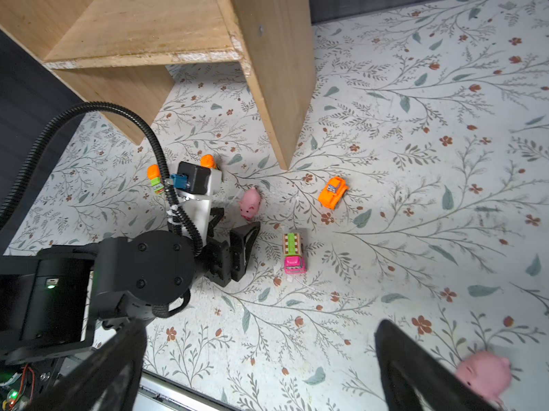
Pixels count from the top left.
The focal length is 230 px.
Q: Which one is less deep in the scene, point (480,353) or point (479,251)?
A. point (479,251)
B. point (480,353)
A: B. point (480,353)
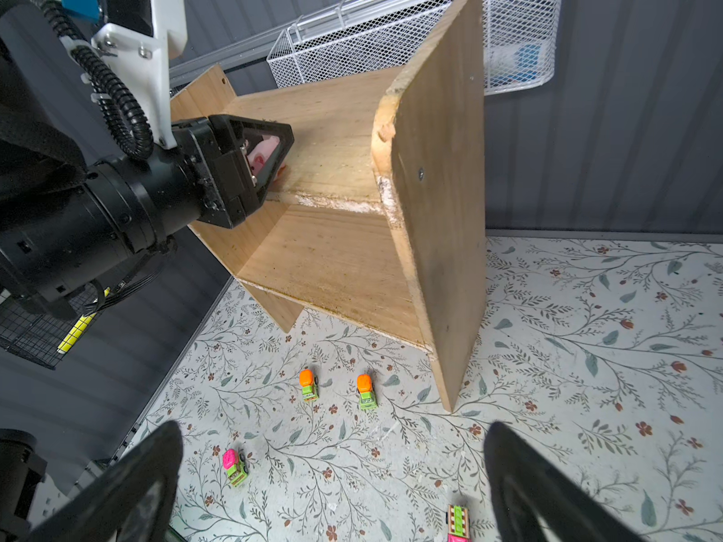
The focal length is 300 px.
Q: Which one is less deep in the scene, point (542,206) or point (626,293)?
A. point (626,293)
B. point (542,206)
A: A. point (626,293)
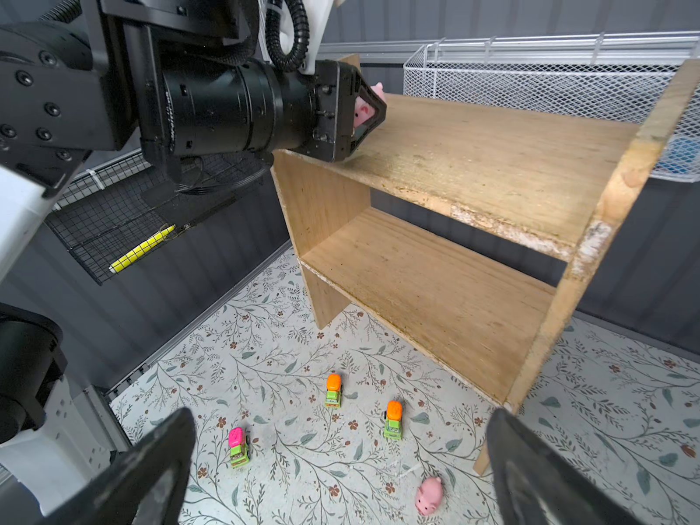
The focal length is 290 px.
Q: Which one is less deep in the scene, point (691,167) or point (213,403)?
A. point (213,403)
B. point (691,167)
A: B. point (691,167)
